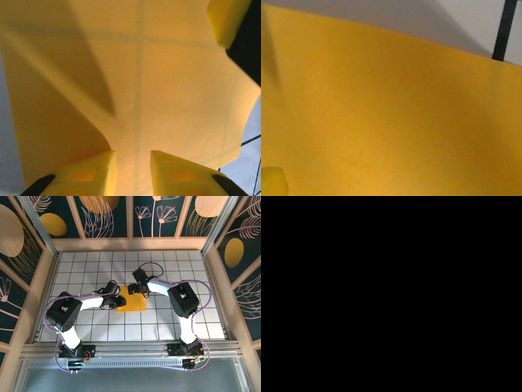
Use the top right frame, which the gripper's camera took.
Operator: Distance of the sheet seen at (x=396, y=151) relative to the spot at pixel (x=458, y=88) in millimetres? Just the number.
Robot: 31
Operator: What distance separates the sheet seen at (x=396, y=151) from the camera in millimetres? Just the number.
Robot: 103
Operator: what is distance of the spot at pixel (x=426, y=37) to the camera
Report lengths in millimetres. Just the number.
Robot: 96
Operator: How far is the spot at pixel (x=322, y=185) from me, looking through this camera in millimetres? Just the number.
Robot: 111
Operator: Checking: how far is the spot at pixel (x=345, y=50) from my camera right now in millimetres? Just the number.
Robot: 103
Operator: In three-dimensional space, how far apart are the spot at pixel (x=319, y=145) and the spot at pixel (x=322, y=185) in millimetres? Just the number.
Robot: 15
